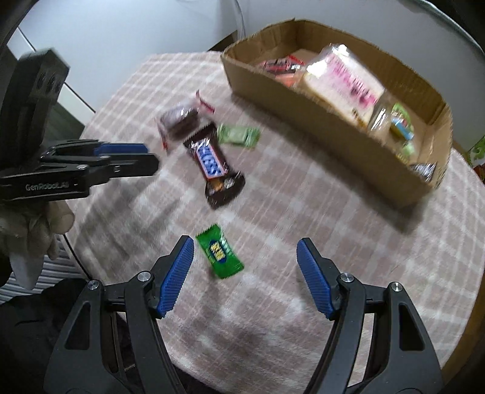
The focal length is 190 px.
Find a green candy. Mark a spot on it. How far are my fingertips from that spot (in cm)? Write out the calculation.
Where the fingertips would meet: at (244, 243), depth ~ 12.9 cm
Green candy: at (220, 256), depth ~ 15.3 cm
Forward = object depth - fingertip depth = 15.3 - 12.9 = 2.4 cm
Right of the fingertips ~ -2.1 cm
Down from the fingertips ~ 1.9 cm
Total distance = sqrt(forward**2 + right**2 + down**2) = sqrt(2.4**2 + (-2.1)**2 + 1.9**2) = 3.7 cm
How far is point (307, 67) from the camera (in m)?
0.146
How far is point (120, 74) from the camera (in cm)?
31.7
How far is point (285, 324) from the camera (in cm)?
12.8
